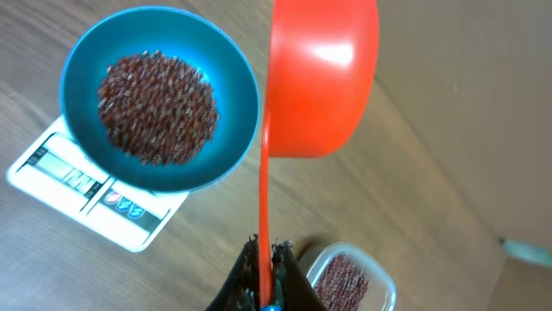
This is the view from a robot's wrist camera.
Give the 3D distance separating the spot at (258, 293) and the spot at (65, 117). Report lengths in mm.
225
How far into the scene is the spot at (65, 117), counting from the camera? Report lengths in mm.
213
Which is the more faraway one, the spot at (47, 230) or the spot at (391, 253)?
spot at (391, 253)
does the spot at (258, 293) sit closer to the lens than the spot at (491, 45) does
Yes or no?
yes
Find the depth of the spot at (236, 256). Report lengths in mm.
379
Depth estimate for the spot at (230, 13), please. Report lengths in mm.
375
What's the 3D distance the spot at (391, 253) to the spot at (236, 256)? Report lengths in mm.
296
